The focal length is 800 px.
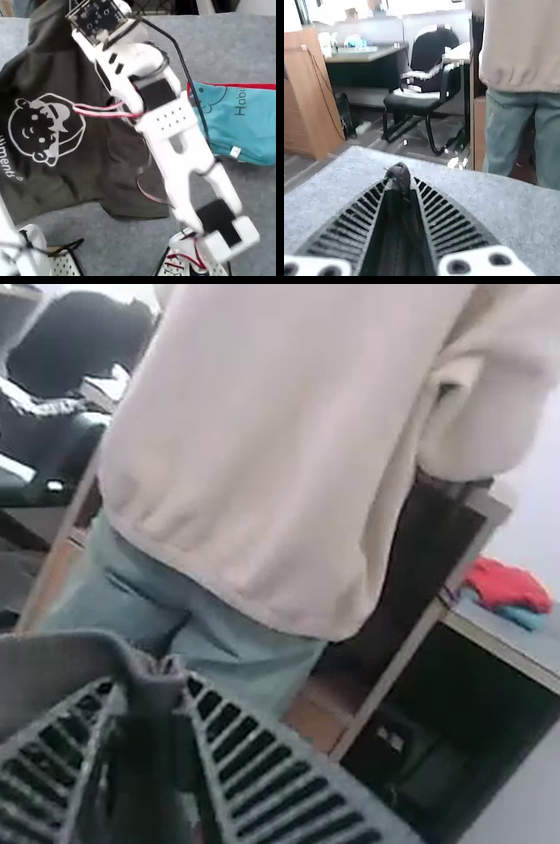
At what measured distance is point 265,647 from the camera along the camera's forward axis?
3.150ft

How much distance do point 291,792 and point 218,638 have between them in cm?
86.5

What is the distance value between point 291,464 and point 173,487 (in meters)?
0.14

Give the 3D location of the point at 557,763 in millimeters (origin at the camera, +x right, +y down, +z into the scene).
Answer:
(578, 420, 1743)

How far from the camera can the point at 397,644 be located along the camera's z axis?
118.6 centimetres

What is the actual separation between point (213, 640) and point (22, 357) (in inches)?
58.49

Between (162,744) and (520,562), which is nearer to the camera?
(162,744)

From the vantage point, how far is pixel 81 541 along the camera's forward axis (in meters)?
1.18

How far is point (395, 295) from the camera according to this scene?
2.654 feet

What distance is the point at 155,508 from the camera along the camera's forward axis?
36.29 inches

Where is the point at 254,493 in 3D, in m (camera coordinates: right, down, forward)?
(-0.029, -0.080, 0.895)

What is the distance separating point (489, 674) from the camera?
1615 millimetres

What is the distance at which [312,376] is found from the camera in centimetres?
84.8

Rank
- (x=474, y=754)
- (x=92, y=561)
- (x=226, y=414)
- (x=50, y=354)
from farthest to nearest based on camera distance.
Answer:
(x=50, y=354) → (x=474, y=754) → (x=92, y=561) → (x=226, y=414)

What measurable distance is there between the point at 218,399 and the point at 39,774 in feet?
2.64

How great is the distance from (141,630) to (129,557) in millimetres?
101

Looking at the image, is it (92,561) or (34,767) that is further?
(92,561)

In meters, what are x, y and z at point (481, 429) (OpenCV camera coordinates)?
(0.211, -0.142, 0.872)

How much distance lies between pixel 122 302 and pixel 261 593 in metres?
1.42

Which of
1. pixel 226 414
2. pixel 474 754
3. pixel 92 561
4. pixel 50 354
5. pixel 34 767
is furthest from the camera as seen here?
pixel 50 354

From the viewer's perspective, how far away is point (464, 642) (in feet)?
5.27

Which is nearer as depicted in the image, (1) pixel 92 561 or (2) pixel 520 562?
(1) pixel 92 561

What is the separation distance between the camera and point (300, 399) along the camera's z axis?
0.86m
